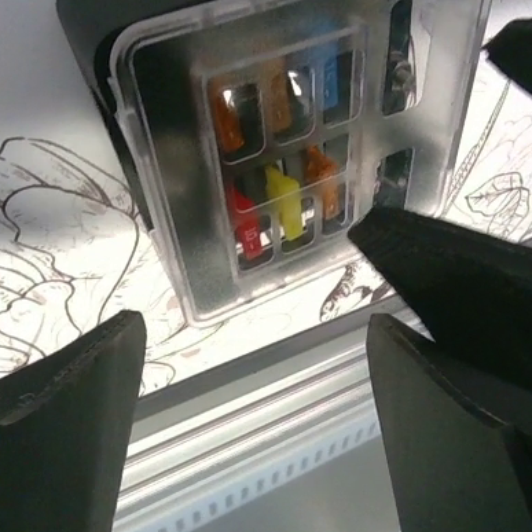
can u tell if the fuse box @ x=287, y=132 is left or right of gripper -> The fuse box @ x=287, y=132 lies to the gripper's right.
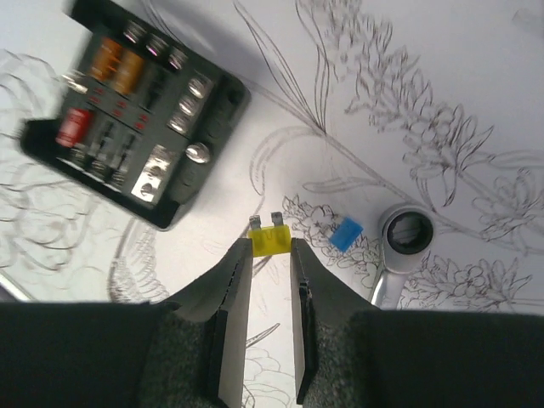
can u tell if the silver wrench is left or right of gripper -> The silver wrench lies to the gripper's right.
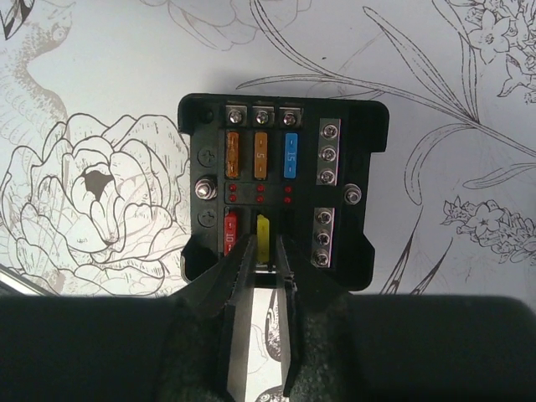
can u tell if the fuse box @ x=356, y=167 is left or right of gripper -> The fuse box lies to the gripper's right.
